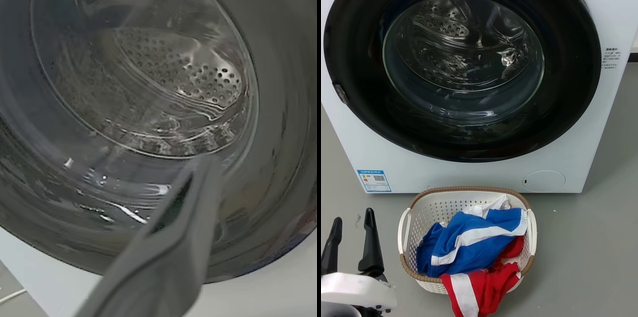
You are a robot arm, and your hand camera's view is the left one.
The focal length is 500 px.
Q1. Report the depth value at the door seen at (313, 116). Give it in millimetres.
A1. The camera is separated from the door seen at (313, 116) by 432 millimetres.

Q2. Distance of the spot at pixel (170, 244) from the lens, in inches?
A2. The range from the camera to the spot at pixel (170, 244) is 3.5 inches.

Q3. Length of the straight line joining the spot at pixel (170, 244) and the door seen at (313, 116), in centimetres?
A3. A straight line from the spot at pixel (170, 244) to the door seen at (313, 116) would be 37.2 centimetres long.

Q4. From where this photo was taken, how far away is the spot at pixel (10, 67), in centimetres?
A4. Measured from the camera, the spot at pixel (10, 67) is 61.8 centimetres away.

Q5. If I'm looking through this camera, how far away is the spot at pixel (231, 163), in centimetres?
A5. The spot at pixel (231, 163) is at a depth of 54.2 centimetres.

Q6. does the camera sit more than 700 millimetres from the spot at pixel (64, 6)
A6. No.

